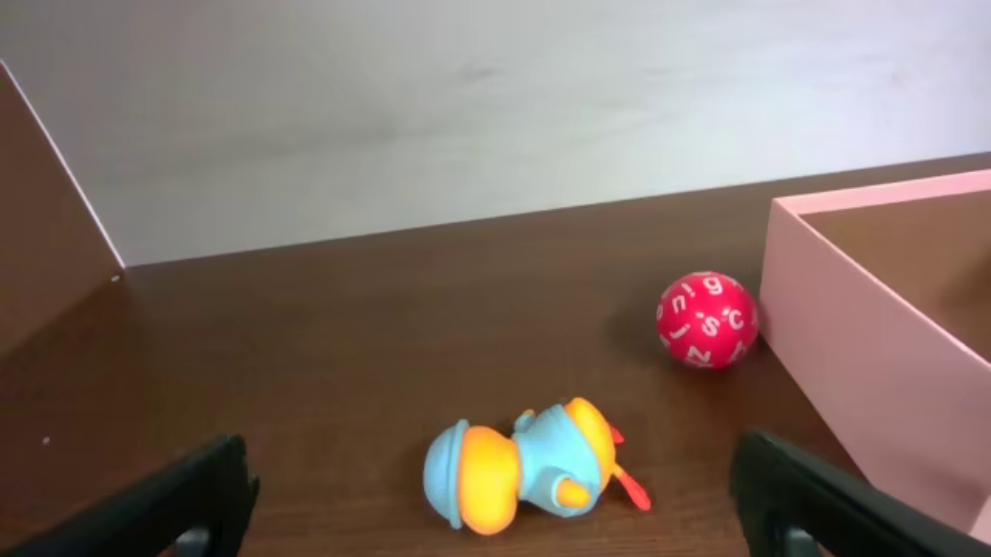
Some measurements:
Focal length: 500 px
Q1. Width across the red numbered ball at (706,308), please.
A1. 6.1 centimetres

